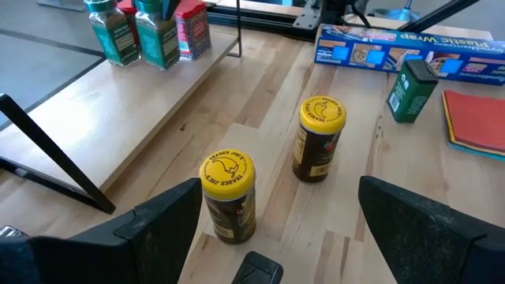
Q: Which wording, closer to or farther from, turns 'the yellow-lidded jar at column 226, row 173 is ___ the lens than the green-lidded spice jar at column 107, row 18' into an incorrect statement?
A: farther from
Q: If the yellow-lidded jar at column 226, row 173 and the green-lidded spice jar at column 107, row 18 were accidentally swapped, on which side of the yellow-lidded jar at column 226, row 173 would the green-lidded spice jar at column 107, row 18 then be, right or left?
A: right
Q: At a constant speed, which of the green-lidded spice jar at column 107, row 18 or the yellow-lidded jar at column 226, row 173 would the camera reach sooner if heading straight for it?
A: the yellow-lidded jar
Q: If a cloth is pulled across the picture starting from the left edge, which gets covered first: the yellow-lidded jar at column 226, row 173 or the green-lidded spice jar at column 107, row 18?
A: the green-lidded spice jar
